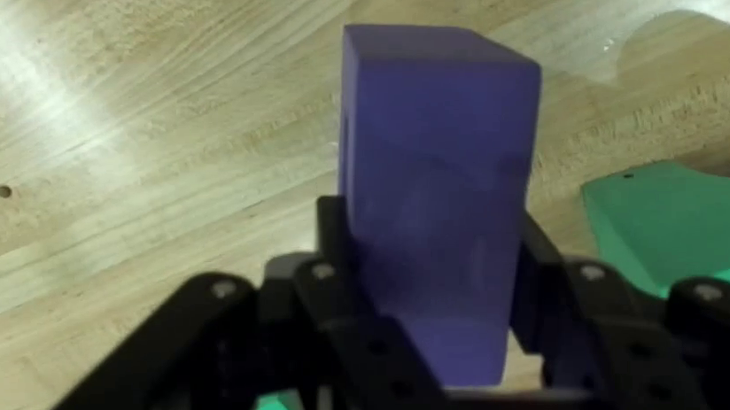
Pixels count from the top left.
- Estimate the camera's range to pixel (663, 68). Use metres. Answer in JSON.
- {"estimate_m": 0.263}
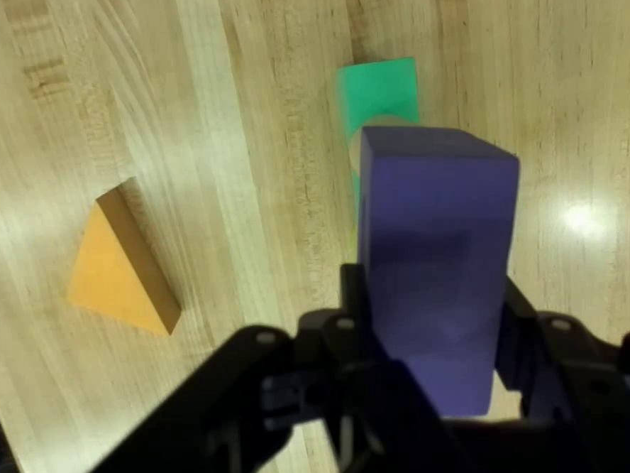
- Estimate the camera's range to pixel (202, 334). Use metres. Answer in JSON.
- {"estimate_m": 0.402}
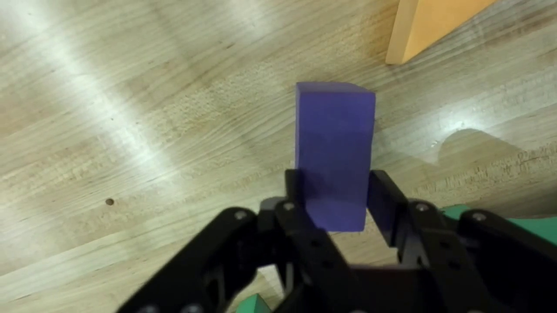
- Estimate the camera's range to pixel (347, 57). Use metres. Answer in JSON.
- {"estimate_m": 0.227}
